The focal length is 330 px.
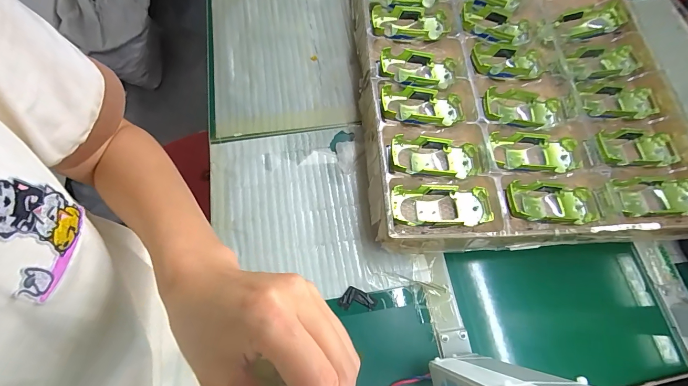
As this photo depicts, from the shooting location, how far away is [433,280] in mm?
485

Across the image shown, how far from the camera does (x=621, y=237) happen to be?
16.96 inches

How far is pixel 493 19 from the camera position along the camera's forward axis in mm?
574

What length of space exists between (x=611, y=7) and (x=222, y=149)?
0.71 m

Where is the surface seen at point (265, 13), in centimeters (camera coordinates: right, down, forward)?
(-15.8, -36.0, 65.6)

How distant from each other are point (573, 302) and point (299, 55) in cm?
72.1

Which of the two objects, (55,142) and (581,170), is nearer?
(55,142)

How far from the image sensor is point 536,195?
467 millimetres

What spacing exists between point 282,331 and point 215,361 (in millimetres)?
39

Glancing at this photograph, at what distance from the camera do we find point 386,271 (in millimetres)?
479

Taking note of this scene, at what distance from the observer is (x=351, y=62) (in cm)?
61.3

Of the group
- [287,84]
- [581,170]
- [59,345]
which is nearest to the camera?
[59,345]

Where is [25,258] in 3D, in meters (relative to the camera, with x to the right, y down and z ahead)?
(-0.157, 0.032, 0.162)

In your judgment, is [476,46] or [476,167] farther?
[476,46]

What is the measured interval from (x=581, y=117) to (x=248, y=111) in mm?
524

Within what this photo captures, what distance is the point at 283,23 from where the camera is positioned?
2.128 feet

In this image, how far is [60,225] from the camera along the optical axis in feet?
0.59

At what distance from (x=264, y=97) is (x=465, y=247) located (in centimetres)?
41.4

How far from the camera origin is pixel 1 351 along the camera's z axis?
0.519ft

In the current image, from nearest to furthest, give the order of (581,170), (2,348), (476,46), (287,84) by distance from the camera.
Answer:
(2,348)
(581,170)
(476,46)
(287,84)

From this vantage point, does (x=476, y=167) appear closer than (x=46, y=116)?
No

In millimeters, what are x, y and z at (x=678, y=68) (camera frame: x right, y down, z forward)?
(713, -265, 697)

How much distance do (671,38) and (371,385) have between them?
925 millimetres
